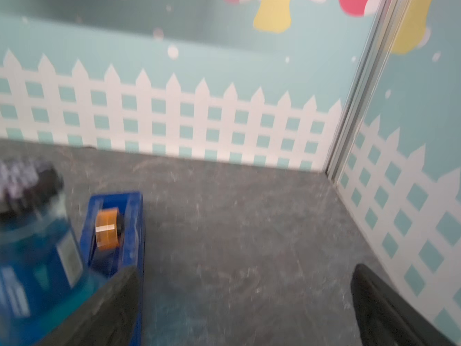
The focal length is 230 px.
### If the goal is to get the bottle seen at (27, 258) farther from the photo's vertical midline, should I tap its right or left side?
right

### Does the right half of the photo contain less or more of the solid blue tape dispenser seen at (134, 227) than the left half?
less

